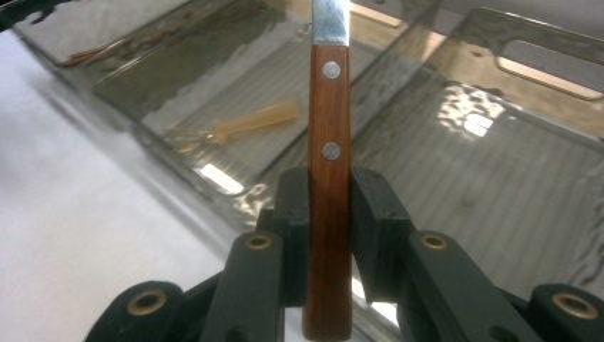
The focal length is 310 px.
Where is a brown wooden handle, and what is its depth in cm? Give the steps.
Position in the image: (328, 178)
Edge pixels: (308, 171), (349, 171)
Apparent size = 349 - 308 = 41 px
Physical size ≈ 1.2 cm
Distance = focal length × physical size / apparent size = 310 × 1.2 / 41 = 9.1 cm
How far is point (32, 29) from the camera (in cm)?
31.7
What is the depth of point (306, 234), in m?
0.070
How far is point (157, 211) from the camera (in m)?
0.250
